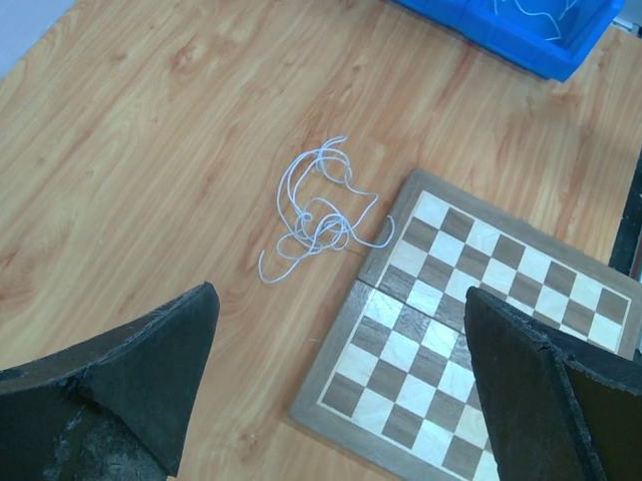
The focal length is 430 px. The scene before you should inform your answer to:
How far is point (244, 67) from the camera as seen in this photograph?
1.716ft

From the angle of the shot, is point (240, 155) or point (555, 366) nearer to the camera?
point (555, 366)

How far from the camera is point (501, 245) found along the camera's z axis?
1.478 feet

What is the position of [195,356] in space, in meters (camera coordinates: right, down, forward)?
(-0.037, 0.034, 0.129)

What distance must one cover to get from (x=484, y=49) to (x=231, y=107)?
337mm

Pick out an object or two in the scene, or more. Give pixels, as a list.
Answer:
- cables (321, 210)

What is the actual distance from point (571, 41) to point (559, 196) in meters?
0.21

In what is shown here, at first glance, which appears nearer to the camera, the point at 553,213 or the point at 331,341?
the point at 331,341

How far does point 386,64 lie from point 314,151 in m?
0.16

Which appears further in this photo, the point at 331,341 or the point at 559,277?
the point at 559,277

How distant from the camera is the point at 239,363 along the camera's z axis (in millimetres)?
421

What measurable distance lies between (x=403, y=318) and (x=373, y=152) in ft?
0.64

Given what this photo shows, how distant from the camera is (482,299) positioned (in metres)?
0.13

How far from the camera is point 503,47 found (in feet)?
1.73

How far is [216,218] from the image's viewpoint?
0.46m

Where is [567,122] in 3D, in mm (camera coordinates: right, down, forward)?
(314, -150, 535)

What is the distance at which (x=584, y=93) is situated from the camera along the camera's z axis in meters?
0.55

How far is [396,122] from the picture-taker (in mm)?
515
